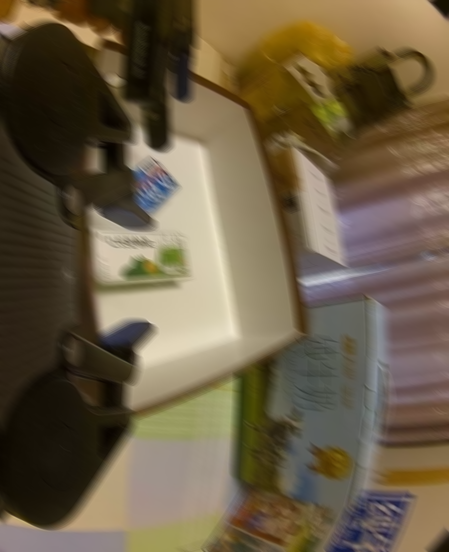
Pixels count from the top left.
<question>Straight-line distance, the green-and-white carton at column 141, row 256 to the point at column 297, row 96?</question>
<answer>116.7cm</answer>
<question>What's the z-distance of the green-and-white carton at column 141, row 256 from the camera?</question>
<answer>26.6cm</answer>
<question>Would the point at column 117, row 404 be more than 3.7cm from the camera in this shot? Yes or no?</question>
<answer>yes</answer>
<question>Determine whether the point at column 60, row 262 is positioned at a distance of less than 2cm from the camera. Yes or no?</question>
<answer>no</answer>
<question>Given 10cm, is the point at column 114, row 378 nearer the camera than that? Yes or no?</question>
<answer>yes</answer>
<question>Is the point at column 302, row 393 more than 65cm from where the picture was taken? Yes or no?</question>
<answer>no</answer>
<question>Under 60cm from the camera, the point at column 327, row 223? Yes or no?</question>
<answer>yes</answer>
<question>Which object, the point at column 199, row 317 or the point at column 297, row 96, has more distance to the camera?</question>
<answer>the point at column 297, row 96</answer>
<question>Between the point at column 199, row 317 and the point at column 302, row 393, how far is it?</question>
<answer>16.9cm</answer>
